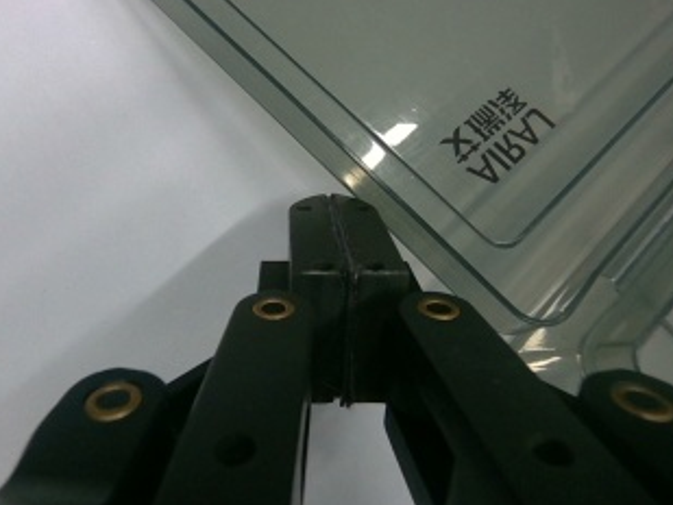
From the viewpoint of this photo, pixel (406, 445) is 3.1in away.
Between pixel (301, 149) and pixel (351, 284), the nearer to the camera turns out to be pixel (351, 284).
Pixel (375, 105) has a depth from the camera of 5.0in.
The depth of pixel (491, 255) is 4.9in.
Pixel (353, 425) has a depth from the camera of 4.1in.
Pixel (11, 20) sits 4.2in from the camera.
The actual distance between pixel (353, 425) and pixel (406, 445) is close to 1.1in.
